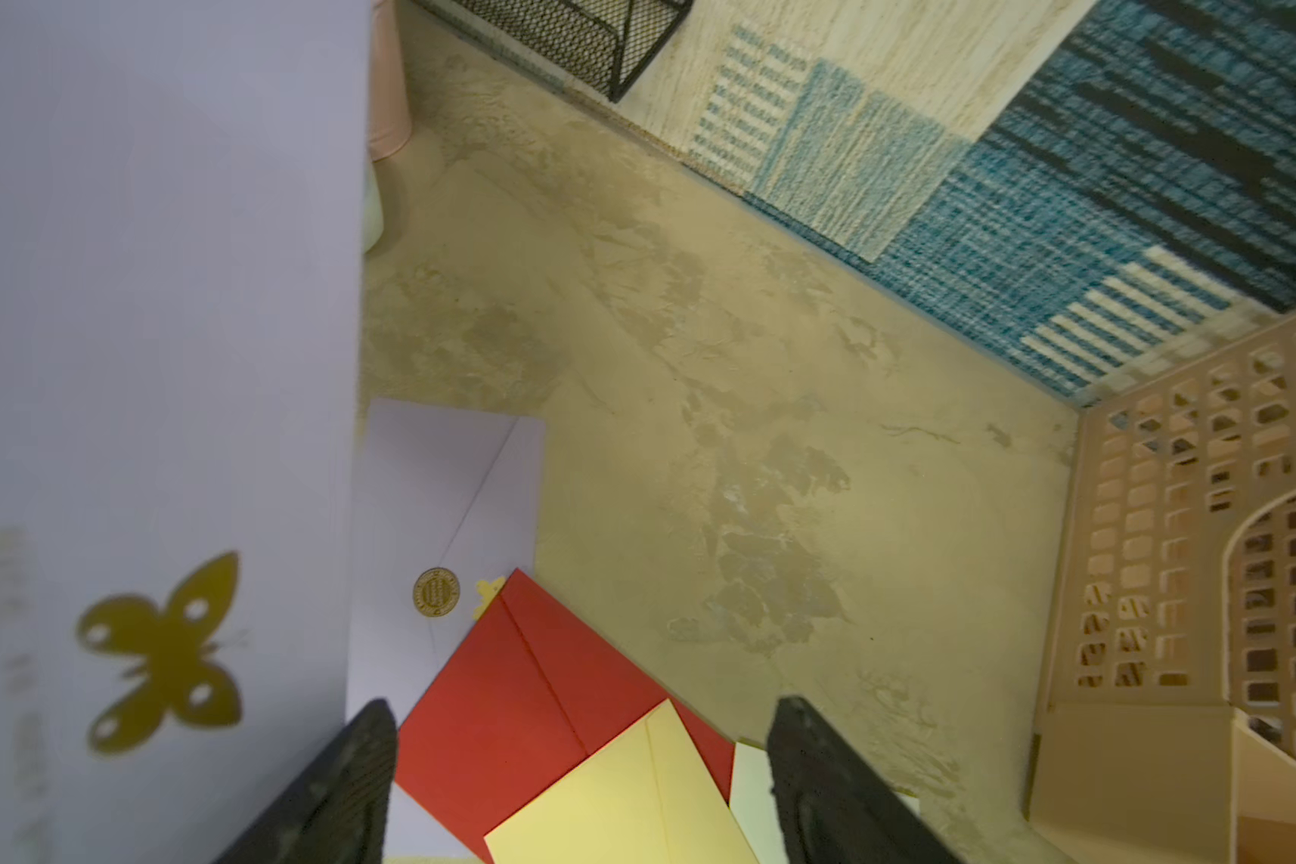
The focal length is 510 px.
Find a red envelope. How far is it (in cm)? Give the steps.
Location: (536, 691)
Edge pixels: (445, 667), (569, 771)
Size in the image = sqrt((569 - 445)^2 + (771 - 667)^2) = 162 px
Actual size ≈ 8.1 cm
Distance = focal length * actual size / size in the image = 510 * 8.1 / 162 = 25.5 cm
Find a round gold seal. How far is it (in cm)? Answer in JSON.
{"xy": [435, 590], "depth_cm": 28.4}
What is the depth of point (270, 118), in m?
0.063
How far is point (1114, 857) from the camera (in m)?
0.260
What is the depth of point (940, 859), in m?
0.062
